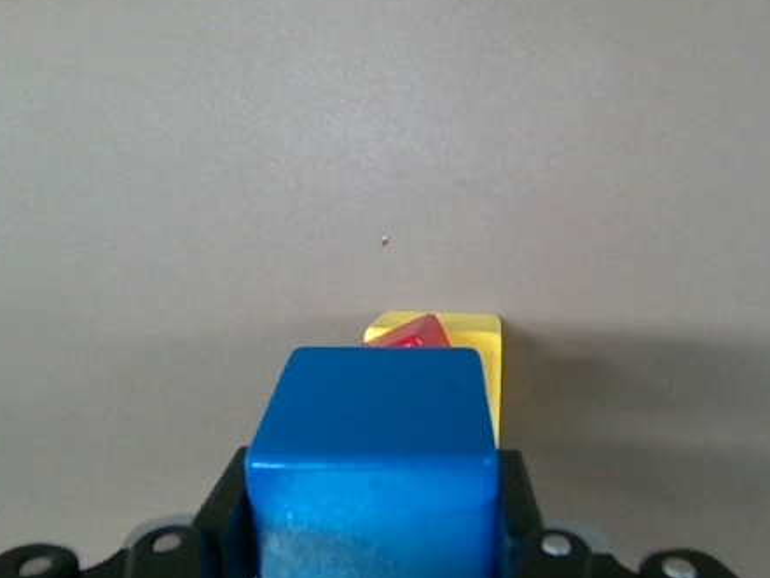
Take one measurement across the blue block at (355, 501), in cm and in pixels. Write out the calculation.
Physical span ≈ 5.0 cm
Endpoints: (250, 501), (496, 501)
Apparent span = 496 − 250 = 246 px
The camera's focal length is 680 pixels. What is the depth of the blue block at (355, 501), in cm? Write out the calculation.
Distance from the camera = focal length × physical span / apparent span = 680 × 5.0 / 246 = 13.8 cm
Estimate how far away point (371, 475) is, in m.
0.137
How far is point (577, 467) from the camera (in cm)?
28.4
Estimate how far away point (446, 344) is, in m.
0.226
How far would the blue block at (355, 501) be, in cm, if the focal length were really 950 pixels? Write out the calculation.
Distance from the camera = focal length × physical span / apparent span = 950 × 5.0 / 246 = 19.3 cm
